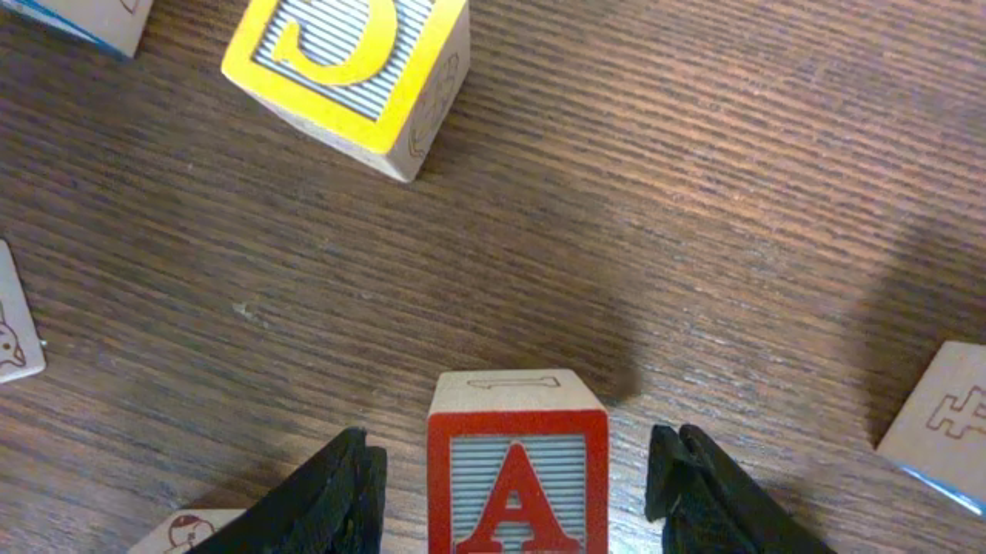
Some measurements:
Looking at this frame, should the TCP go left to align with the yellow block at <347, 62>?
Yes
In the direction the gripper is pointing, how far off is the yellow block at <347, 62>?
0.018 meters
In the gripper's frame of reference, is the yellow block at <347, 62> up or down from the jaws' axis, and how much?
0.069 meters up
